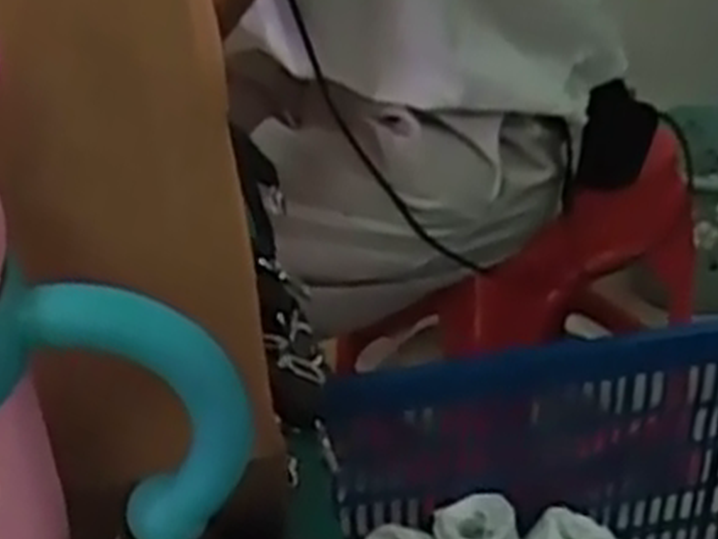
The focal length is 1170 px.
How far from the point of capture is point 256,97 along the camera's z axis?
3.846 feet

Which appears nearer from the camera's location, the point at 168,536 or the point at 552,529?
the point at 168,536

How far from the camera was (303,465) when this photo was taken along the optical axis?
59.0 cm

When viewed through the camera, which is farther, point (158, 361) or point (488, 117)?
point (488, 117)

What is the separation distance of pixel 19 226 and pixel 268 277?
27.9 cm

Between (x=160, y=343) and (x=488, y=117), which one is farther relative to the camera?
(x=488, y=117)

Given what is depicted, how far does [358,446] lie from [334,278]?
171mm

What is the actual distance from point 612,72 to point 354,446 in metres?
0.450

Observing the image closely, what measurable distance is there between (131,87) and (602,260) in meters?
0.932

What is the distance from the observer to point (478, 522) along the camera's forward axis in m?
1.186

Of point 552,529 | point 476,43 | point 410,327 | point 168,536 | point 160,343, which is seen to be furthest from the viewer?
point 410,327

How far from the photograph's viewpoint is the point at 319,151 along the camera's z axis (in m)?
1.058

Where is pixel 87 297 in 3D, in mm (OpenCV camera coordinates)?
(-81, 8, 344)

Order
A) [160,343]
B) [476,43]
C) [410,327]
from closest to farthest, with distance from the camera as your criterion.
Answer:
1. [160,343]
2. [476,43]
3. [410,327]

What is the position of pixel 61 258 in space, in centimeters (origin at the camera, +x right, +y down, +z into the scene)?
(-11.0, -0.4, 42.9)

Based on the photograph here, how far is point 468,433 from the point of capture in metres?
1.172

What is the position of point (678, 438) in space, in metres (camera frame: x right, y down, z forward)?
(0.342, 0.182, 1.267)

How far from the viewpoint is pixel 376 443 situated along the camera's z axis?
115.4cm

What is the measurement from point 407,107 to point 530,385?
1.126 ft

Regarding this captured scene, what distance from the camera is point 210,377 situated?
365mm

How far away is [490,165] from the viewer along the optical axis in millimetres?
1076

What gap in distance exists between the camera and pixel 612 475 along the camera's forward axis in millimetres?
1305

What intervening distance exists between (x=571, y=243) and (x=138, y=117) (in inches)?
34.66
